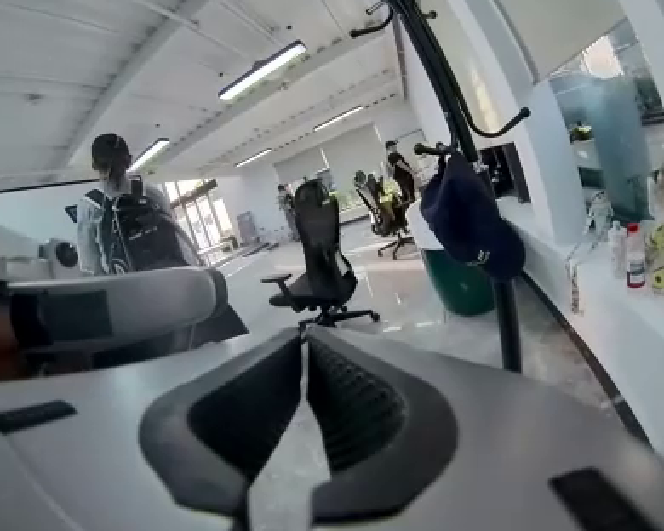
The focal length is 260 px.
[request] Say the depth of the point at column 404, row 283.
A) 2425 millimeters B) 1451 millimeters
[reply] A
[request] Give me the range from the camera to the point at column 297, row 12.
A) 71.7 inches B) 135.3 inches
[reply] A
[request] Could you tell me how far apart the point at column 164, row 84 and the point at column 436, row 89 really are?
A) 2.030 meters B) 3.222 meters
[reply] B
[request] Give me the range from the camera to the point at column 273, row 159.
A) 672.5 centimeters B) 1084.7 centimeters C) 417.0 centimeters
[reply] C
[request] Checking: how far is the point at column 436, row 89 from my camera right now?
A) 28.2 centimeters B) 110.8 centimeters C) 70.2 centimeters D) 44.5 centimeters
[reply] D
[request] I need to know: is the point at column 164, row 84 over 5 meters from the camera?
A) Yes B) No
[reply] B
